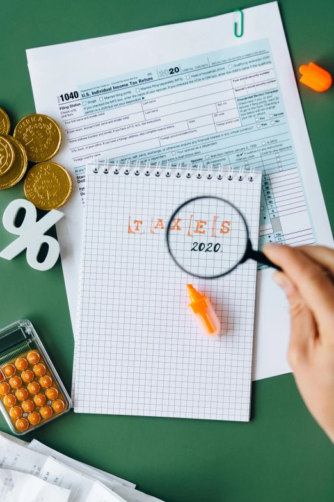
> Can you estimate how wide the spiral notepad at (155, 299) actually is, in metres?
approx. 0.147 metres
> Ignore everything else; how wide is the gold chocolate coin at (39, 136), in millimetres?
approx. 39 millimetres
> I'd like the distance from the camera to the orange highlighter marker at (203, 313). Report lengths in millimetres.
approx. 585 millimetres
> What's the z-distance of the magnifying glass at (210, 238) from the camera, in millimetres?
approx. 599 millimetres
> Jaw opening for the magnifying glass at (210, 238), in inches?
approx. 2.7 inches
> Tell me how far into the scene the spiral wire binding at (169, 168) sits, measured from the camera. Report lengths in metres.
approx. 0.599 metres
